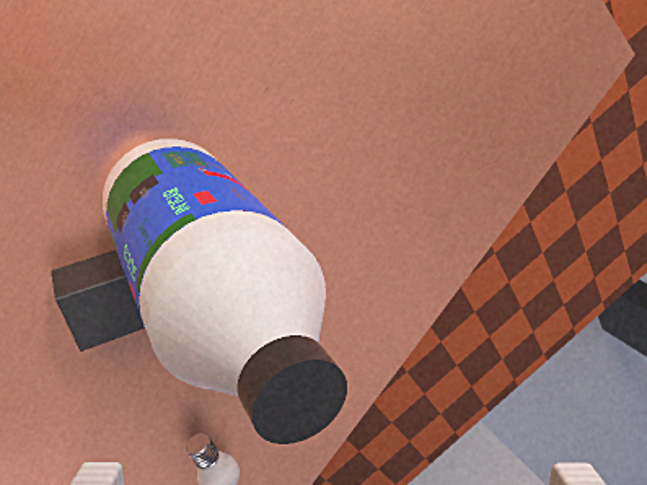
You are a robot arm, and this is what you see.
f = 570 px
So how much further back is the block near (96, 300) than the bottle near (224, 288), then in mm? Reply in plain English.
The front-to-back separation from the bottle near (224, 288) back to the block near (96, 300) is 92 mm.
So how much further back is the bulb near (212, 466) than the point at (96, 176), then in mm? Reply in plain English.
The front-to-back separation from the point at (96, 176) back to the bulb near (212, 466) is 79 mm.
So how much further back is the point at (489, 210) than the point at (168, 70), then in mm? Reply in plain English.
The front-to-back separation from the point at (168, 70) back to the point at (489, 210) is 130 mm.
